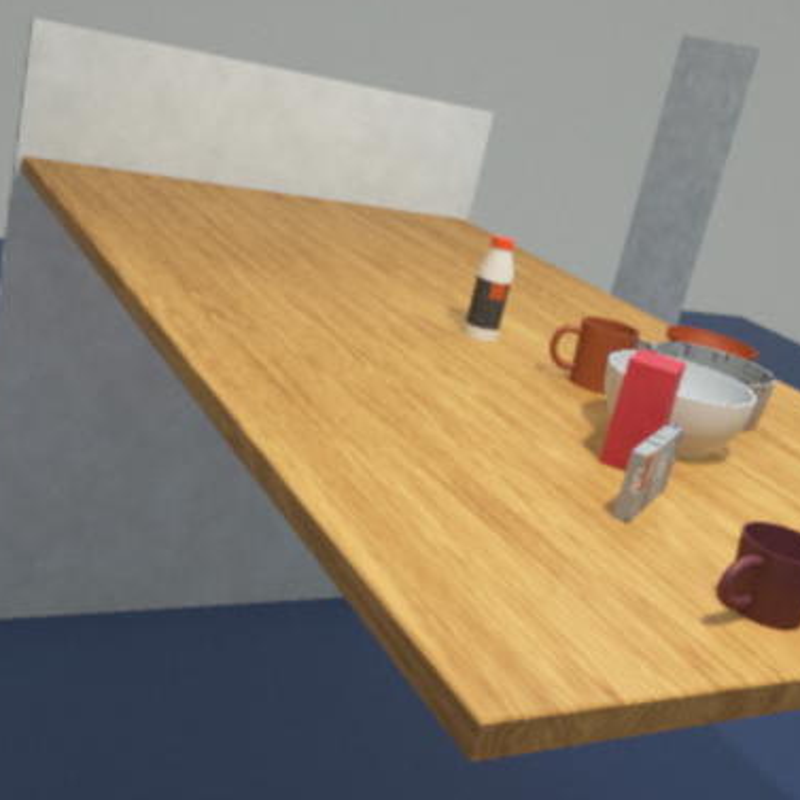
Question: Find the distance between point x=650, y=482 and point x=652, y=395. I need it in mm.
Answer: 111 mm

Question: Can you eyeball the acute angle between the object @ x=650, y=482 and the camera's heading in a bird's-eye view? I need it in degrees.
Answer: 25 degrees

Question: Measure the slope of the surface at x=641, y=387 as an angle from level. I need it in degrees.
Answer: 90 degrees

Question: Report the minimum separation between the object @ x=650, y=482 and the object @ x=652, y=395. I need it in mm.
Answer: 12 mm

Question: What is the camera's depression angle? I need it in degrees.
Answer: 18 degrees

